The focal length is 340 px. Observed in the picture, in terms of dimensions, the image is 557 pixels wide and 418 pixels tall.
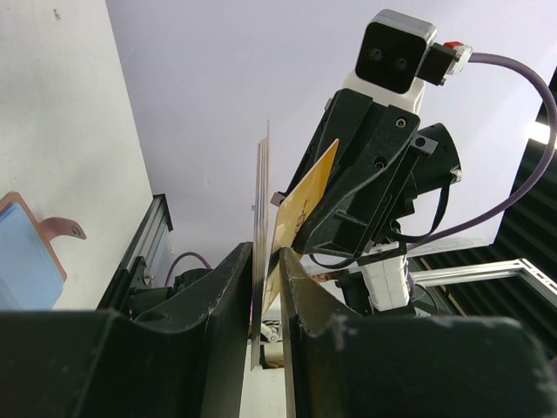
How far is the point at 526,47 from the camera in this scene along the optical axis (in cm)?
71.9

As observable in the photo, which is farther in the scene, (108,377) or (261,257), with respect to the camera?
(261,257)

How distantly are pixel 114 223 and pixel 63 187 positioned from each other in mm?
132

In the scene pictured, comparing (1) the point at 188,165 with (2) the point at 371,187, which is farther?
(1) the point at 188,165

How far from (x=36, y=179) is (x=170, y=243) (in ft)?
1.609

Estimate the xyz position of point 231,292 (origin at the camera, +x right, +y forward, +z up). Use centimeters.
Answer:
(-1.2, 9.3, -2.1)

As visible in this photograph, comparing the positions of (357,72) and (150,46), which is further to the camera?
(150,46)

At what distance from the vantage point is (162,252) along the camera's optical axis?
28.51 inches

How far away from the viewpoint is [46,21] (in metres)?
0.365

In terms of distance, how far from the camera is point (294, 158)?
765 millimetres

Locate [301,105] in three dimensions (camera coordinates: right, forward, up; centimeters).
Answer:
(5.1, 70.6, 22.1)

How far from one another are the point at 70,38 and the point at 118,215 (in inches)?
9.46

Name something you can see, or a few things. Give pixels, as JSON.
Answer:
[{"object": "light strip", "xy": [544, 131]}]

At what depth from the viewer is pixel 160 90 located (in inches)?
25.42

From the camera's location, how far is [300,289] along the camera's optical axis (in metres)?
0.093

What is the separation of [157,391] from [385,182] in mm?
202

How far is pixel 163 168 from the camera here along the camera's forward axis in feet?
2.390

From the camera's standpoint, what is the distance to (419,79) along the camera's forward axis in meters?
0.240
